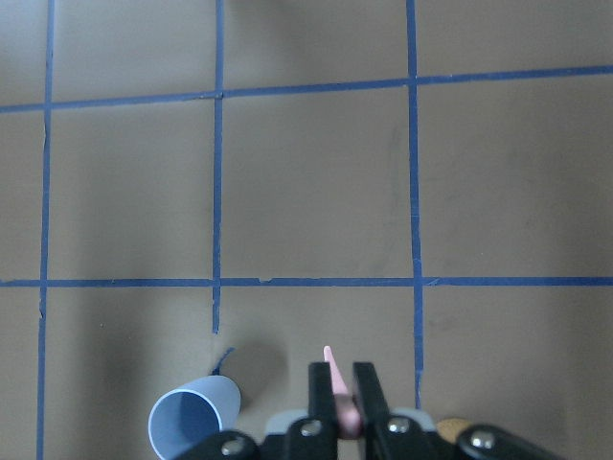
depth from camera for the spot at 250,310
Options: 54.9 cm | 38.3 cm
54.9 cm

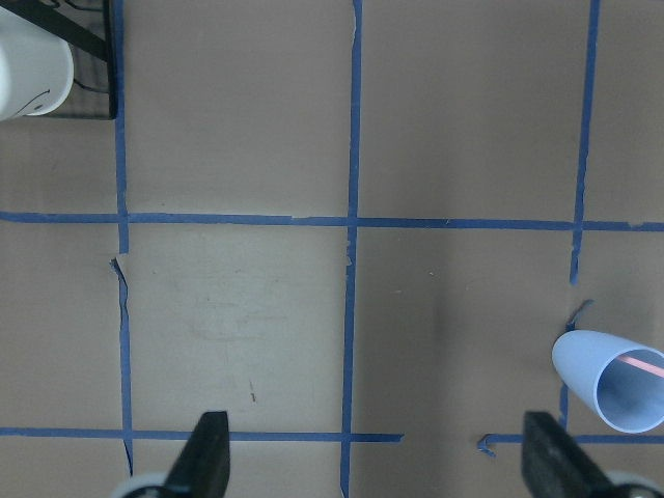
depth from camera for the spot at 477,231
Options: 24.1 cm | 51.3 cm
51.3 cm

